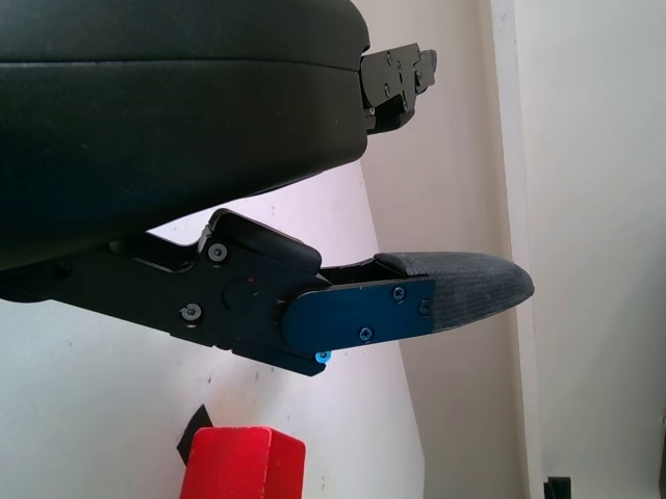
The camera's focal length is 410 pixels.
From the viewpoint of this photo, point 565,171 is 0.625 m away.
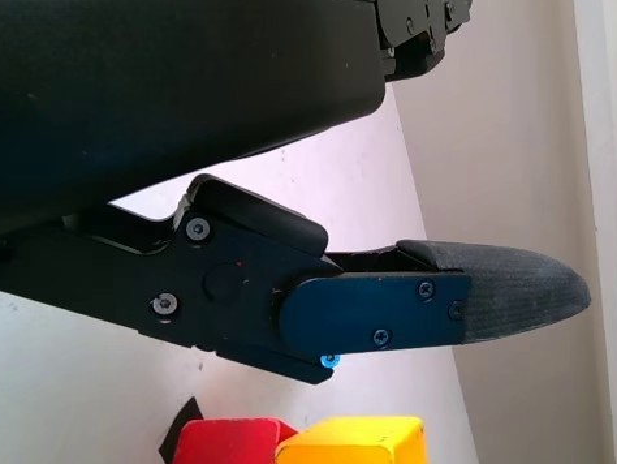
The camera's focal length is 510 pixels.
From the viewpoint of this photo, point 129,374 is 0.194 m away.
